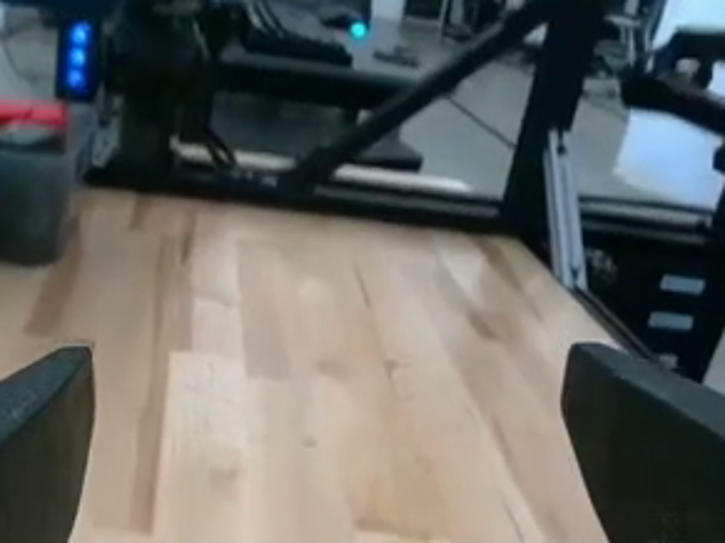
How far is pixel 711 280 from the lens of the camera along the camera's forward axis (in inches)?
32.74

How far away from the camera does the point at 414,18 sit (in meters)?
3.787

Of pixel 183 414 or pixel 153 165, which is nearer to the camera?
pixel 183 414

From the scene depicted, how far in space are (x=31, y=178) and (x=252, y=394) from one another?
207mm

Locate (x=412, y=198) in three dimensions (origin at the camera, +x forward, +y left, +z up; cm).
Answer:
(79.4, -4.5, 7.2)

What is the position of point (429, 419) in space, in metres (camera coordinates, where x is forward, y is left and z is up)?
(0.458, -0.035, -0.081)

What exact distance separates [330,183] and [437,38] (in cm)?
316.8

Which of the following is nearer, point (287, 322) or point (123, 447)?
point (123, 447)

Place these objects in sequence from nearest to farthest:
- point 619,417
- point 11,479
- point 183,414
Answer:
1. point 11,479
2. point 619,417
3. point 183,414

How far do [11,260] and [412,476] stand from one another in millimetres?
306

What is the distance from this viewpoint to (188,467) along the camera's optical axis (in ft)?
1.225

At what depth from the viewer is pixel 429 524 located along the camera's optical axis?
0.375 m

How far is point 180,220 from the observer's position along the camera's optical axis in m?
0.665

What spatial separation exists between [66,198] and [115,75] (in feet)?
0.622

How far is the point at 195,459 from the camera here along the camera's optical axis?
0.381 metres

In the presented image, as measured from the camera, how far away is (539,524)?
0.394m

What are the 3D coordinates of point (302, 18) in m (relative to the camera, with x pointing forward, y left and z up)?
(1.380, 0.107, 0.439)

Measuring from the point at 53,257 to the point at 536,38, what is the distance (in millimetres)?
459

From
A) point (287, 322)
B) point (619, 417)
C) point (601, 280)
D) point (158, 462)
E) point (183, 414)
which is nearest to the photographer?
point (619, 417)

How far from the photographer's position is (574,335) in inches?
23.82

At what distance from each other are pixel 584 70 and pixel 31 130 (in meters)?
0.481

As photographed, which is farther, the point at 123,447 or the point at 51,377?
the point at 123,447

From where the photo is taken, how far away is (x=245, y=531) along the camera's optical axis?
344 mm
